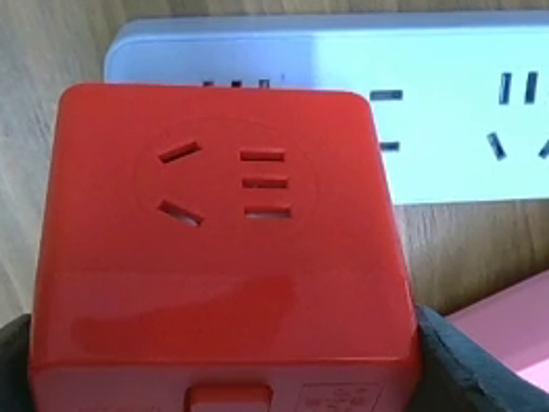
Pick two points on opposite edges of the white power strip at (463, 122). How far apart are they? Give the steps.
Physical size ≈ 4.5 cm
Opposite edges: (462, 13), (465, 199)
Apparent size = √((465 − 462)² + (199 − 13)²) = 186 px
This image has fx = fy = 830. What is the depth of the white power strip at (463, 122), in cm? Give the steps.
Distance from the camera = focal length × physical size / apparent size = 830 × 4.5 / 186 = 20.1 cm
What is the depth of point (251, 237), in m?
0.131
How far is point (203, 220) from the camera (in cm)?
13.2
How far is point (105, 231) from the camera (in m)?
0.129
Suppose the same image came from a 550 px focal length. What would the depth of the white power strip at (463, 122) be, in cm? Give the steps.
Distance from the camera = focal length × physical size / apparent size = 550 × 4.5 / 186 = 13.3 cm
